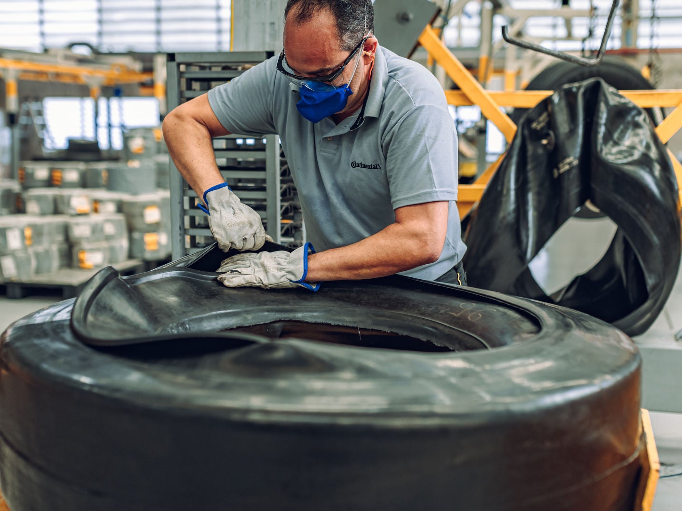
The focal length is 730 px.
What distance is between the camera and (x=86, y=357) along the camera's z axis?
96 centimetres

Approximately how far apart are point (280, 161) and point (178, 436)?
2.21m

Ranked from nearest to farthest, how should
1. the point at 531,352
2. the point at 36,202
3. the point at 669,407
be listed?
the point at 531,352 < the point at 669,407 < the point at 36,202

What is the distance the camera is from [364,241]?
156 cm

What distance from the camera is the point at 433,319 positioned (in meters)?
1.40

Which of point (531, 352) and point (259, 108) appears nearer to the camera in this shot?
point (531, 352)

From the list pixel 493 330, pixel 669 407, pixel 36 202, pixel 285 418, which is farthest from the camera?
pixel 36 202

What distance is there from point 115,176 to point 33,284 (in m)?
1.67

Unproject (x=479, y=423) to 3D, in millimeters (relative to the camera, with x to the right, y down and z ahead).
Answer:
(154, 187, 814)

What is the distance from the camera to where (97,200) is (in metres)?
6.39

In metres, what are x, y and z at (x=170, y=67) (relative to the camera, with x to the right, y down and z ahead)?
(-0.65, -0.72, 2.80)

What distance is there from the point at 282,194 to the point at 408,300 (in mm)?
1628

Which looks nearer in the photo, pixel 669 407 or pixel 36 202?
pixel 669 407

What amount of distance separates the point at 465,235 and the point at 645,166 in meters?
0.69

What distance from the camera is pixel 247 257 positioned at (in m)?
1.66

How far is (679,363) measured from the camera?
2.67 m

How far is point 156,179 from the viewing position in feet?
25.2

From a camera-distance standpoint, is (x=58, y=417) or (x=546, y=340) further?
(x=546, y=340)

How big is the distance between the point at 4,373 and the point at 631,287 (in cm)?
234

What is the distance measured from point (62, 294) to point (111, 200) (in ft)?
3.71

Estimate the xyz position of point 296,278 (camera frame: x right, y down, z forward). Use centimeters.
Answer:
(-9, 5, 155)

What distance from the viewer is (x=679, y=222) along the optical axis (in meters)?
2.54

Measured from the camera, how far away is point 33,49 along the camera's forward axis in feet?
55.6
